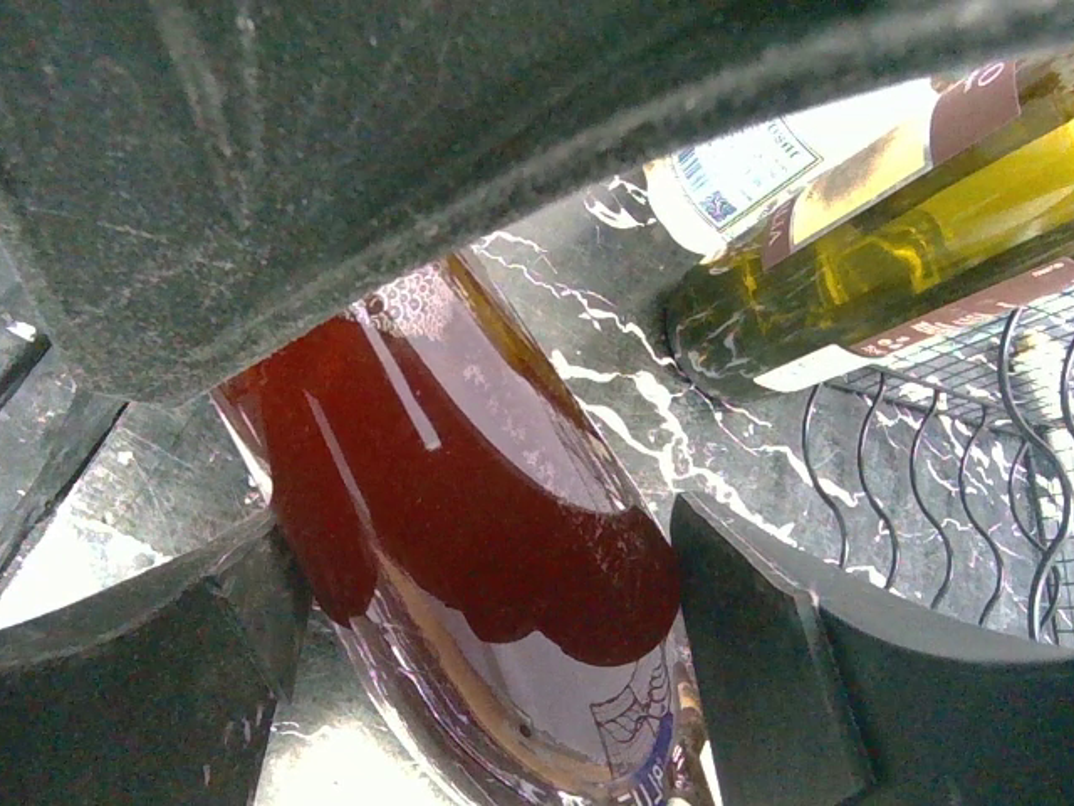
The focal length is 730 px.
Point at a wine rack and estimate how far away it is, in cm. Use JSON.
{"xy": [1056, 403], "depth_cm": 45.6}
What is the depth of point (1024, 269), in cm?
21.9
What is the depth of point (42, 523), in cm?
22.9
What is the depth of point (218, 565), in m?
0.09
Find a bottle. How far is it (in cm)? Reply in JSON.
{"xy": [1046, 180], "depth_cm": 20.3}
